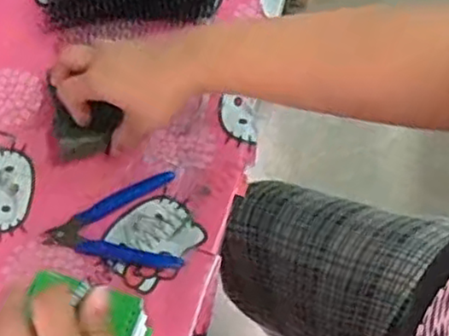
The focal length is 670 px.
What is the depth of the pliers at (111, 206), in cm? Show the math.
Edges: (46, 240), (173, 172)
True span across the line of sight: about 12.5 cm
Apparent span = sqrt((173 - 46)^2 + (240 - 172)^2) = 144 px
Distance = focal length * true span / apparent span = 670 * 12.5 / 144 = 58.2 cm
